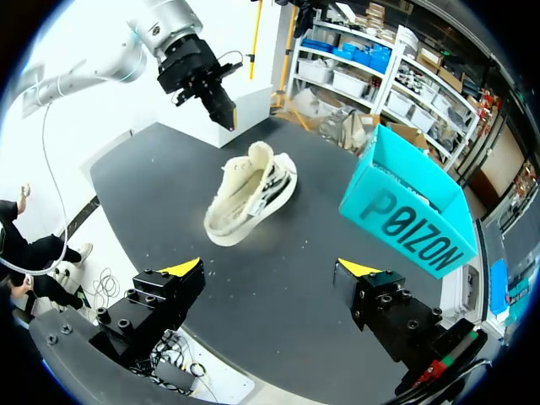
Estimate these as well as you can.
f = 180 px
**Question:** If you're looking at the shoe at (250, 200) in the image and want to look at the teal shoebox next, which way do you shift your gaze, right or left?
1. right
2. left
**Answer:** 1

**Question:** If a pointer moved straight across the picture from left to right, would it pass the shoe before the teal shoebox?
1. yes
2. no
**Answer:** 1

